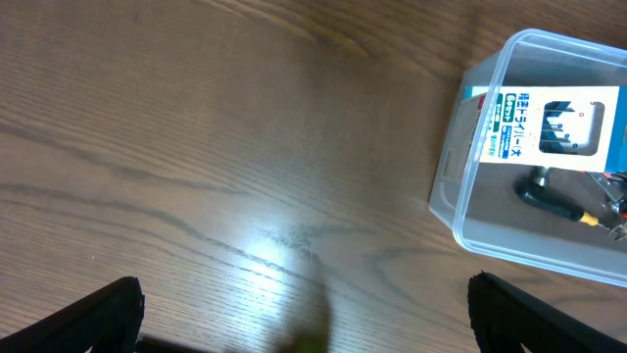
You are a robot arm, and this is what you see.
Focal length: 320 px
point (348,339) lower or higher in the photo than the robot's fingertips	Lower.
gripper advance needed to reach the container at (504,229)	23 cm.
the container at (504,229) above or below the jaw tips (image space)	Above.
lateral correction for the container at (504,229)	Right.
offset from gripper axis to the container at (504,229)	Right by 22 cm, down by 14 cm.
